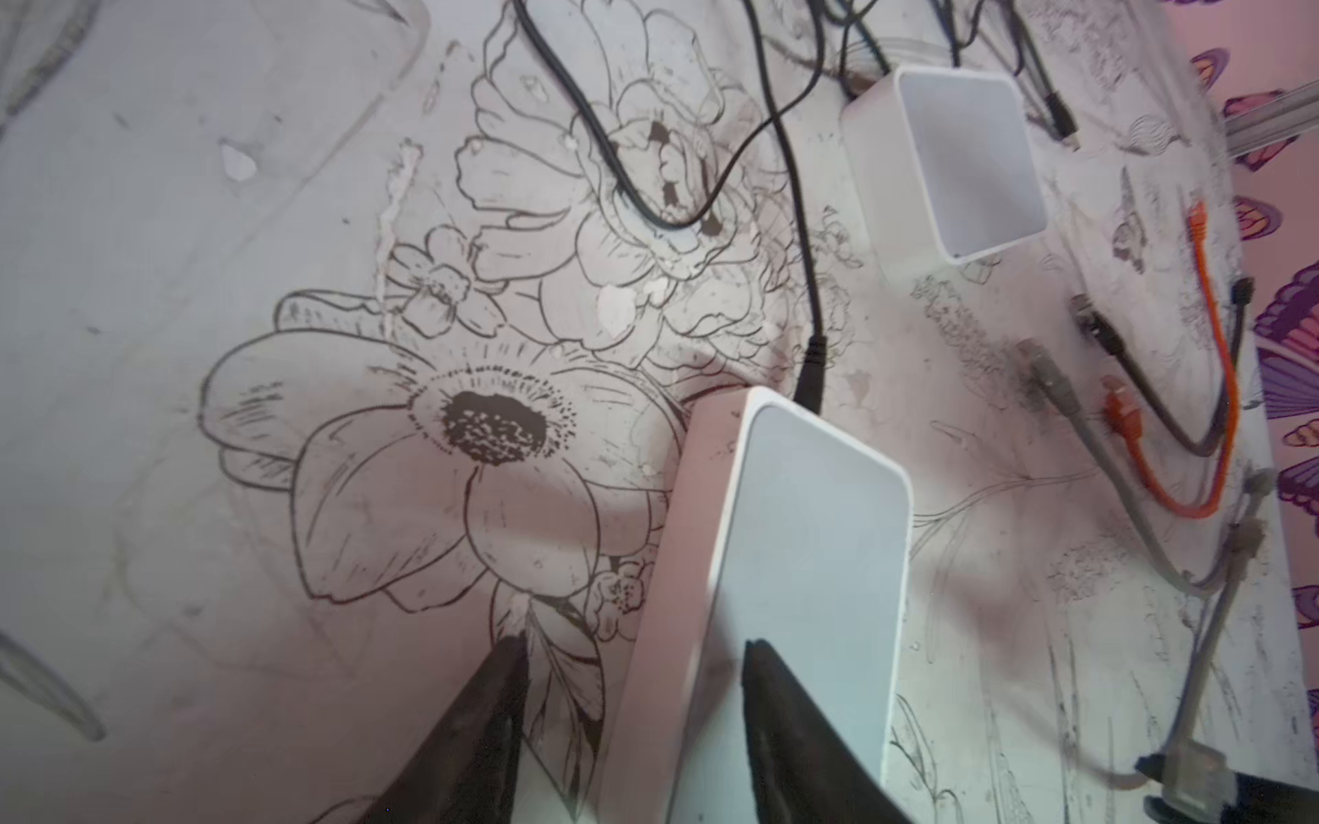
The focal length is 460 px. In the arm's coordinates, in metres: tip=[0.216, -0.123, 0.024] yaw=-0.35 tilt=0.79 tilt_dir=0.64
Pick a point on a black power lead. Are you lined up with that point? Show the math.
Black power lead: pixel (652, 215)
Where the gripper would land if it went straight down: (594, 646)
Gap right in the image ≈ 0.014 m
Gap up in the image ≈ 0.103 m
Image right, in the arm's axes = (cos(yaw), sin(yaw)) = (cos(-0.35), sin(-0.35)) = (0.939, -0.343)
Image up, in the arm's axes = (-sin(yaw), cos(yaw)) = (0.343, 0.939)
Move = gap right × image right + gap up × image up = 0.014 × (0.939, -0.343) + 0.103 × (0.343, 0.939) = (0.048, 0.092) m
Target = tip + move = (0.216, -0.123) + (0.048, 0.092) = (0.264, -0.031) m
Length of the move = √(0.048² + 0.092²) = 0.104 m
Lined up (within 0.02 m)? 0.104 ≥ 0.02, so no
